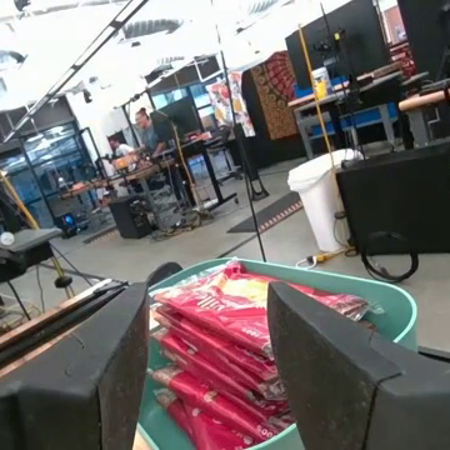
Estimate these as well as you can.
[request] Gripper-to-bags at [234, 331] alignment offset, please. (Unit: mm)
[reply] Jog 31 millimetres right and 112 millimetres down.
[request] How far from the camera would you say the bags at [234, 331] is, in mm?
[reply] The depth is 282 millimetres.
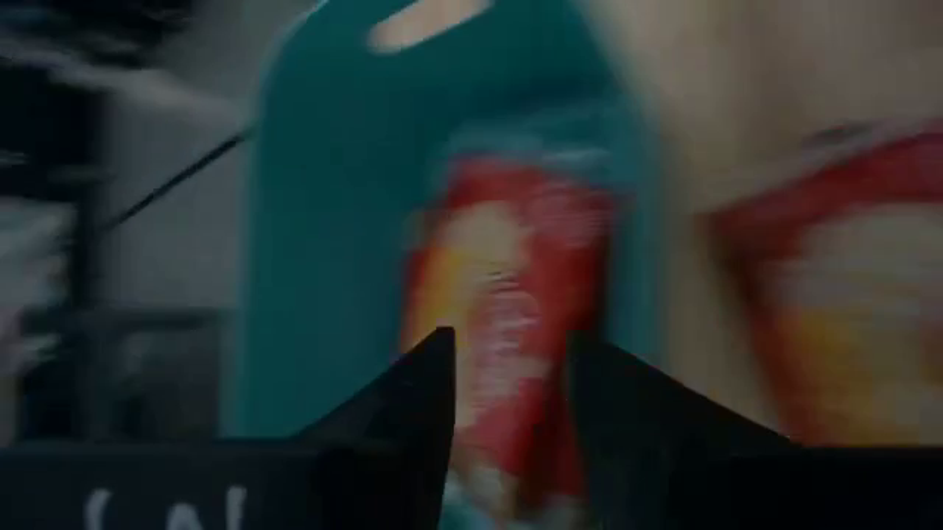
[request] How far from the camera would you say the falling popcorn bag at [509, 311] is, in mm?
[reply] The depth is 199 millimetres.
